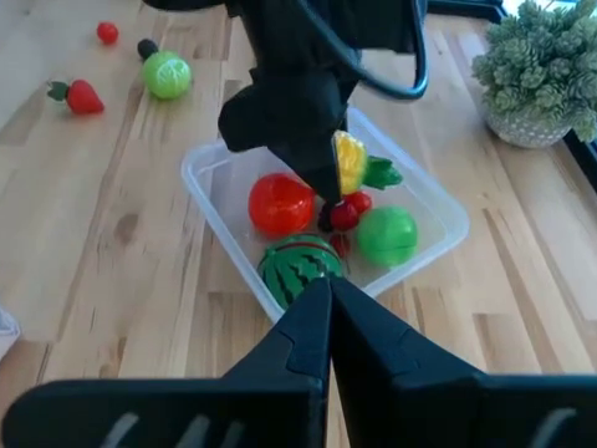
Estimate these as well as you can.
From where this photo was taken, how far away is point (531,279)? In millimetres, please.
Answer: 380 millimetres
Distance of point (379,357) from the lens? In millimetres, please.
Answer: 64 millimetres
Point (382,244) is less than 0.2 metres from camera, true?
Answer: no
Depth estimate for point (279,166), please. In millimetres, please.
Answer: 416 millimetres
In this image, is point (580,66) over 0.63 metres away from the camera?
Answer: no
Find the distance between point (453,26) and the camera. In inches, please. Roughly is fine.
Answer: 27 inches
